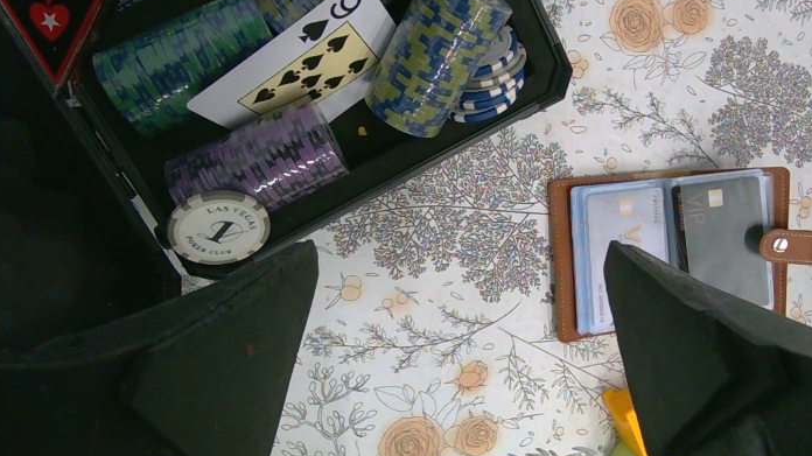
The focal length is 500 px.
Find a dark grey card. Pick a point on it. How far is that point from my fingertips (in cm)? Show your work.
Where the fingertips would meet: pixel (463, 255), depth: about 14.9 cm
Dark grey card: pixel (721, 203), depth: about 32.1 cm
Forward = object depth - fingertip depth = 32.1 - 14.9 = 17.2 cm
Right of the fingertips: about 16.3 cm
Down from the fingertips: about -1.1 cm
Distance = sqrt(forward^2 + right^2 + down^2) = sqrt(17.2^2 + 16.3^2 + (-1.1)^2) = 23.7 cm
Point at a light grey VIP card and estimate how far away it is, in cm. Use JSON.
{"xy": [624, 212], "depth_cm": 32.1}
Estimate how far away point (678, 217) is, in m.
0.33
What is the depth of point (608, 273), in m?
0.15
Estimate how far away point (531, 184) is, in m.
0.31
